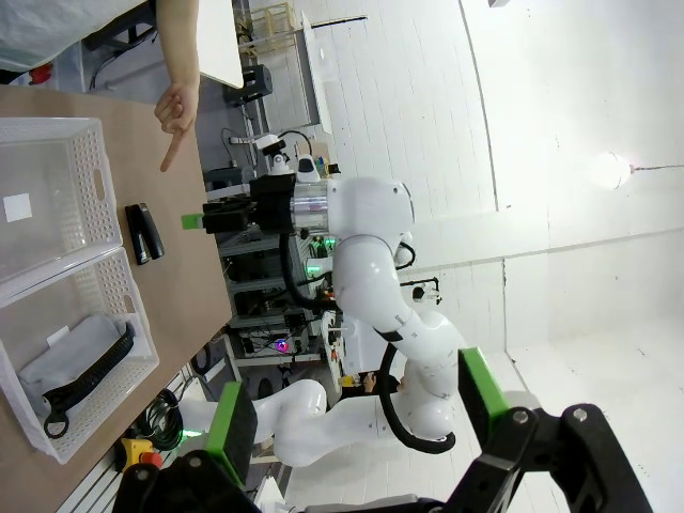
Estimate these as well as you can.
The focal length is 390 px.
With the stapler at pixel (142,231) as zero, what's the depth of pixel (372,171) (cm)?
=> around 352 cm
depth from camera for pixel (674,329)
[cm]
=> around 362 cm
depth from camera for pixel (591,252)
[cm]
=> around 400 cm
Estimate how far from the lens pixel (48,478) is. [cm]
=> around 37 cm
